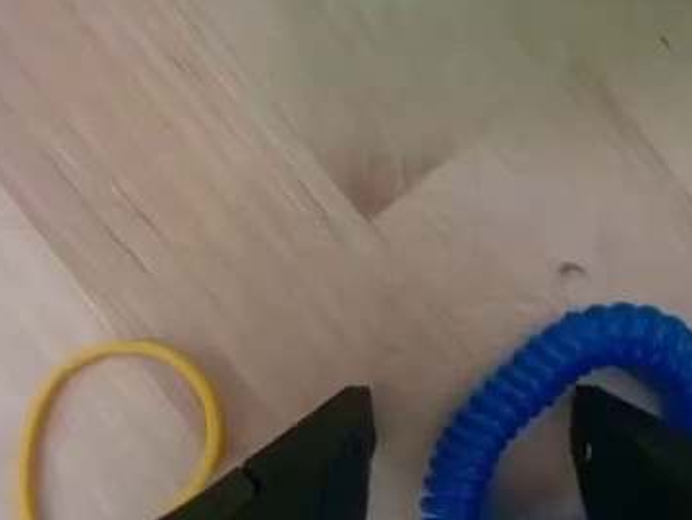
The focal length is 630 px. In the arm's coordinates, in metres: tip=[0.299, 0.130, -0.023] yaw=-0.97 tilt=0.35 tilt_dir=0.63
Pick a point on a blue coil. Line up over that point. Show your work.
Blue coil: pixel (625, 337)
Going straight down, the gripper lands at: (480, 415)
Offset right in the image ≈ 0.022 m
Offset up in the image ≈ 0.014 m
Image right, in the arm's axes = (cos(yaw), sin(yaw)) = (cos(-0.97), sin(-0.97)) = (0.565, -0.825)
Image up, in the arm's axes = (-sin(yaw), cos(yaw)) = (0.825, 0.565)
Move = offset right × image right + offset up × image up = 0.022 × (0.565, -0.825) + 0.014 × (0.825, 0.565) = (0.024, -0.010) m
Target = tip + move = (0.299, 0.130) + (0.024, -0.010) = (0.323, 0.120) m
Distance to move = √(0.024² + (-0.010)²) = 0.026 m
Lined up before moving (within 0.02 m)? 0.026 ≥ 0.02, so no
